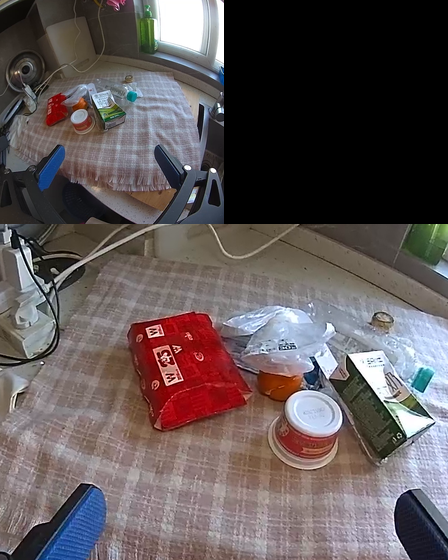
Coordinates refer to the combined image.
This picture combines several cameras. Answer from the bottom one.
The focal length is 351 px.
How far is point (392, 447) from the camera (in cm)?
30.8
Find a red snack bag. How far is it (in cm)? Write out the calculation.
Location: (186, 368)
Edge pixels: (139, 381), (228, 351)
Size in the image = sqrt((228 - 139)^2 + (381 - 351)^2) = 94 px
Actual size ≈ 9.4 cm
Depth = focal length * actual size / size in the image = 351 * 9.4 / 94 = 35.1 cm
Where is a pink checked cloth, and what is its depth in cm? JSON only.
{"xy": [223, 498], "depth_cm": 29.4}
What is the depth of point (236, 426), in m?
0.348
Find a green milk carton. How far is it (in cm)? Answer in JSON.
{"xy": [381, 408], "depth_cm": 31.4}
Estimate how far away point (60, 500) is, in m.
0.259
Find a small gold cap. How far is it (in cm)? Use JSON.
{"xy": [383, 320], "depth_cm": 49.8}
